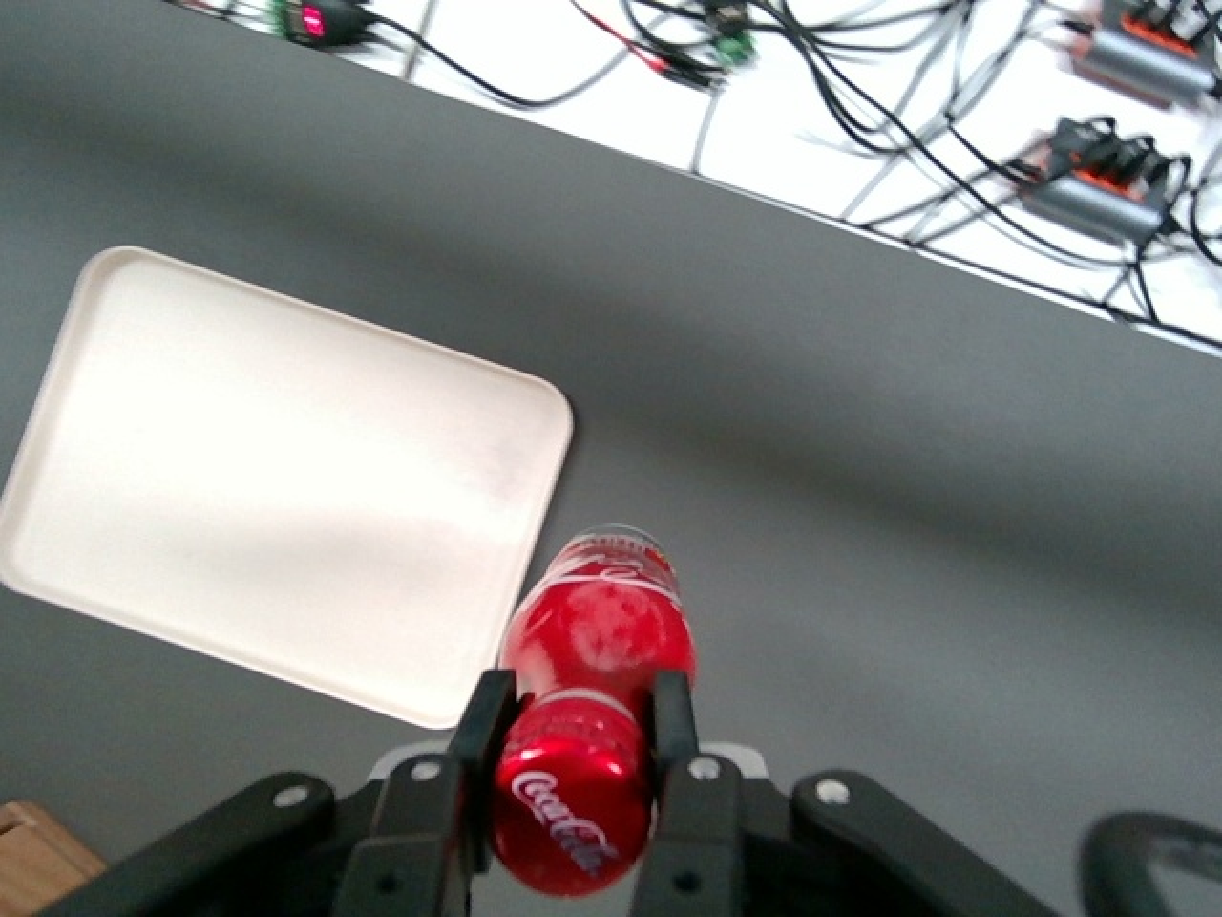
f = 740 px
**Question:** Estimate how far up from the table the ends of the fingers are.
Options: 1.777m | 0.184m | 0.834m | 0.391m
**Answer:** 0.391m

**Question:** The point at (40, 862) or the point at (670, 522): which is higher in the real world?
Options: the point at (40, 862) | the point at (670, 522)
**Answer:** the point at (40, 862)

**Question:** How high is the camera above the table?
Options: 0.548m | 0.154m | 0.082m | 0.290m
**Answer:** 0.548m

